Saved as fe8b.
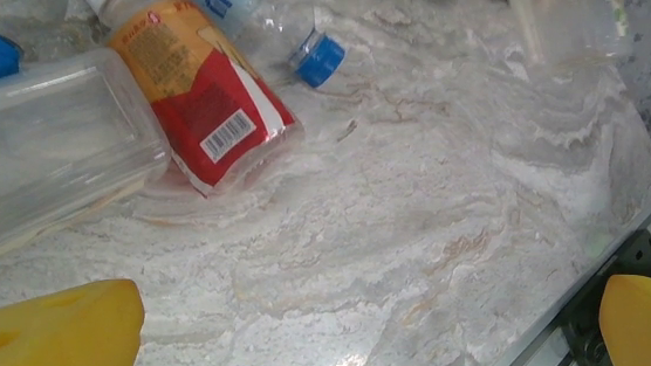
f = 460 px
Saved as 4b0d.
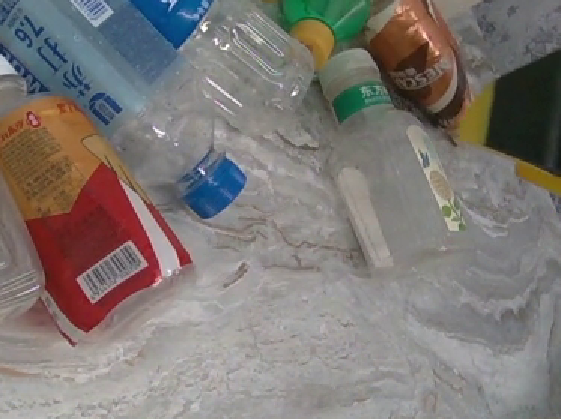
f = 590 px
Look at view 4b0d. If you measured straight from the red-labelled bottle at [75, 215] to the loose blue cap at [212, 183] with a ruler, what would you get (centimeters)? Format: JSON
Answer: {"result_cm": 9.2}
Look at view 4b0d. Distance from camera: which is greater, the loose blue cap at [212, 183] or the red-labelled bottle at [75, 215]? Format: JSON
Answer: {"result": "loose blue cap"}
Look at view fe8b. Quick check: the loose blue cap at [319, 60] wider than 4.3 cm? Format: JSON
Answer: {"result": false}
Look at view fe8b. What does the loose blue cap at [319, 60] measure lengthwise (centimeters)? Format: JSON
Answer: {"result_cm": 3.1}
